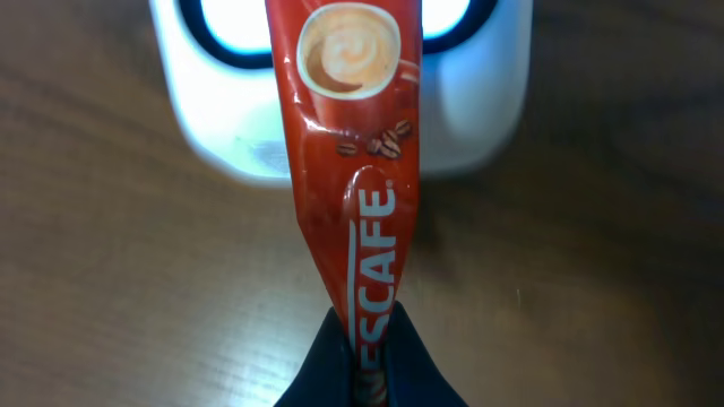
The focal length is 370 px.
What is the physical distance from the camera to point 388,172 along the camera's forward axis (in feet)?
0.23

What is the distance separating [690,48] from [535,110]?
6.1 centimetres

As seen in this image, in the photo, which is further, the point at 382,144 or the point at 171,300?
the point at 171,300

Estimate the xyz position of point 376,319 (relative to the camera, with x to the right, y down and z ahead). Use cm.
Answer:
(0.4, 2.4, 7.4)

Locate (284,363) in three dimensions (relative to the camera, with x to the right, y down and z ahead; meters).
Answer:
(-0.030, 0.065, 0.147)

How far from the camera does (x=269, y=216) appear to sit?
14.8 cm

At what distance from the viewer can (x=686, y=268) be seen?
0.14 meters

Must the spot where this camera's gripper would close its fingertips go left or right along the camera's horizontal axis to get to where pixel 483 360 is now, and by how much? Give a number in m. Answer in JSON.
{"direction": "right", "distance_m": 0.049}

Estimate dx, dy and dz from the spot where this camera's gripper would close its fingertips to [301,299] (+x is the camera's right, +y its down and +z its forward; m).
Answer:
(-0.023, 0.004, 0.052)

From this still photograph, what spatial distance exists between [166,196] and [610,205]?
0.18m

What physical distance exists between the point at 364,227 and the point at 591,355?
12.3 cm

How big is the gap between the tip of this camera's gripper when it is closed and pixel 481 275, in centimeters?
6.7

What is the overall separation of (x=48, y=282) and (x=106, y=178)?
5.1cm

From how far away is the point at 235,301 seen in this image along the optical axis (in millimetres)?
148

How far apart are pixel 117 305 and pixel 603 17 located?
226 mm

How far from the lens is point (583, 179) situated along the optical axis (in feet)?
0.46

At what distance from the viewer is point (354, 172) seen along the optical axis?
72 millimetres

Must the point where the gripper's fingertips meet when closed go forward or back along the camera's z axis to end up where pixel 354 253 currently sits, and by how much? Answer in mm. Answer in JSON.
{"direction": "back", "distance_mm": 22}

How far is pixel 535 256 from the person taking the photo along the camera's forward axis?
0.14 m

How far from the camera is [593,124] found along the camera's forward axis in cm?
14.0

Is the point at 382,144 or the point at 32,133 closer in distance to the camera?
the point at 382,144

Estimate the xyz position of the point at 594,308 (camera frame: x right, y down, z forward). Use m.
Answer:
(0.090, 0.041, 0.139)

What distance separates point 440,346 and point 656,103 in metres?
0.12

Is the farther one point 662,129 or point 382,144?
point 662,129

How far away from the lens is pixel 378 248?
0.07m
